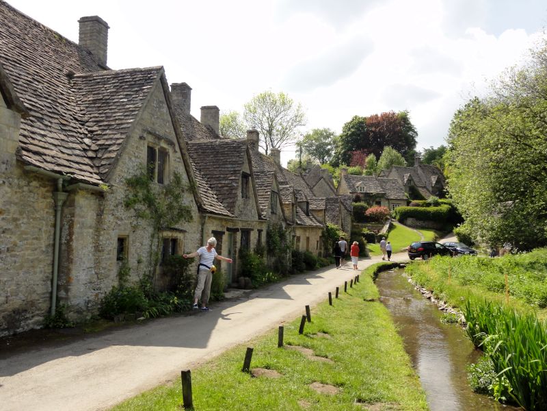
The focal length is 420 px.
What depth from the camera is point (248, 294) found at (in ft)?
55.2

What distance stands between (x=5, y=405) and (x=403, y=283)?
2322cm

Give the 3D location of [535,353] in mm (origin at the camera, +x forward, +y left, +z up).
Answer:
(7301, -4544, -2560)

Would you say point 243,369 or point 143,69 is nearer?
point 243,369

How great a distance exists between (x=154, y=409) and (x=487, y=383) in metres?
6.73

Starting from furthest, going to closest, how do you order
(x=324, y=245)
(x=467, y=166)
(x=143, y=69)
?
(x=324, y=245)
(x=467, y=166)
(x=143, y=69)

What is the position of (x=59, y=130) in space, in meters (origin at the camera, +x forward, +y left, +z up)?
(10.78, 5.48, 1.92)

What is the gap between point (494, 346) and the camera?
29.8ft

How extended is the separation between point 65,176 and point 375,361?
7789 millimetres

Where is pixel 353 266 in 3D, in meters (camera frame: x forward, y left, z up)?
(29.28, -5.60, -4.22)

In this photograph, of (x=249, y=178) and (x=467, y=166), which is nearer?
(x=249, y=178)

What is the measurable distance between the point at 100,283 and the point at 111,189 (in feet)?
7.66

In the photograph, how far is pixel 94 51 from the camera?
59.7 ft

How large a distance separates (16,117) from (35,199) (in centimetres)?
172

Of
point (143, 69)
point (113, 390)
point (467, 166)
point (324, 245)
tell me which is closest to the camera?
point (113, 390)

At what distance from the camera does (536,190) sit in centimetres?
2262

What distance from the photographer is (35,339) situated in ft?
27.4

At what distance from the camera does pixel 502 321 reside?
9.70 m

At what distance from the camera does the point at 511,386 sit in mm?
7699

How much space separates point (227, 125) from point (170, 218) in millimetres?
48155

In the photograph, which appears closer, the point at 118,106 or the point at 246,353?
the point at 246,353

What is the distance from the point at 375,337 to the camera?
1109 centimetres

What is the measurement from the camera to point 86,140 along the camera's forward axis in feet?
37.7
